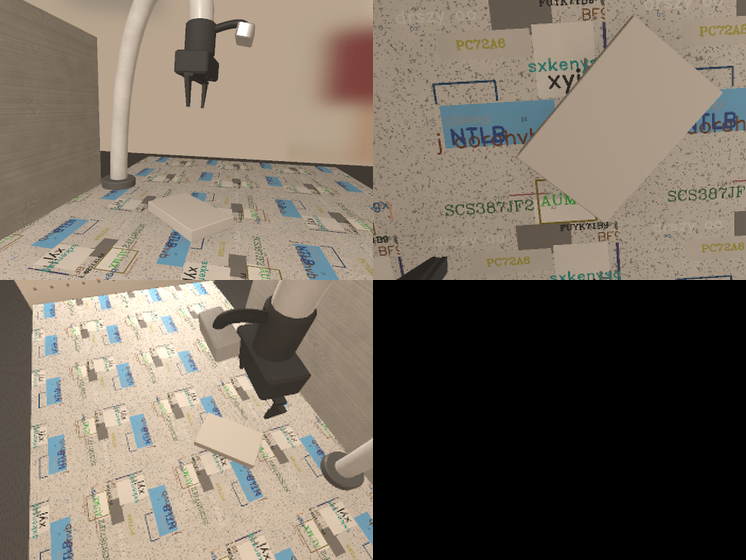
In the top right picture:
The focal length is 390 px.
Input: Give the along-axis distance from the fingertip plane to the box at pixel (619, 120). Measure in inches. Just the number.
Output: 7.7
